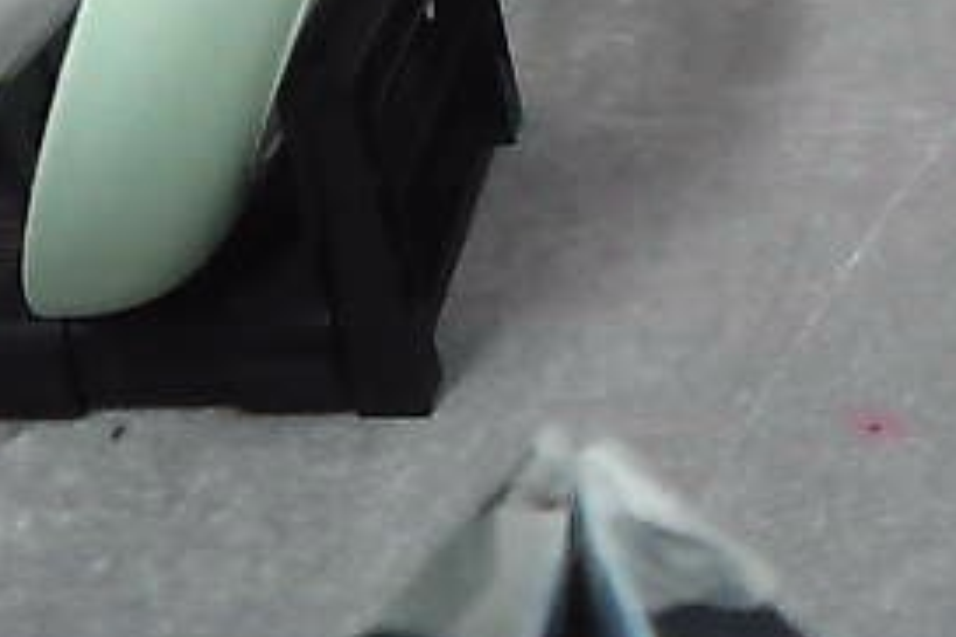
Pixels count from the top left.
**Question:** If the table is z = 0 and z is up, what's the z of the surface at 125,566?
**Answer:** around 0.0 centimetres

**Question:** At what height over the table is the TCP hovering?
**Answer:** around 12.0 centimetres

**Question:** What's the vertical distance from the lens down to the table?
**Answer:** around 21.5 centimetres

